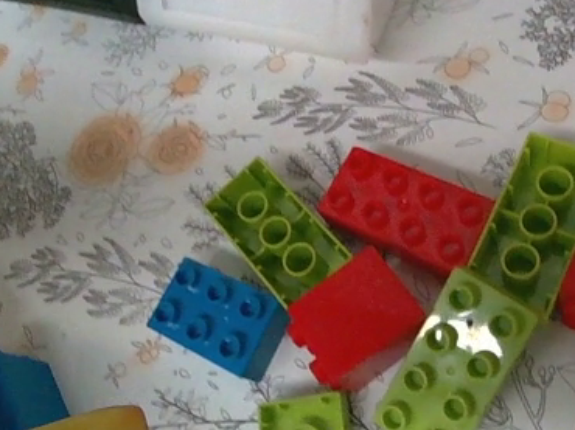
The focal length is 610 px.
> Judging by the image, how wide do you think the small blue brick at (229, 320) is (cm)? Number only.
3.1
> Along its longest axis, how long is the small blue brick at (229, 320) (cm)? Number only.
5.0
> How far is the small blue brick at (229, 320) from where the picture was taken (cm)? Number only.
23.1
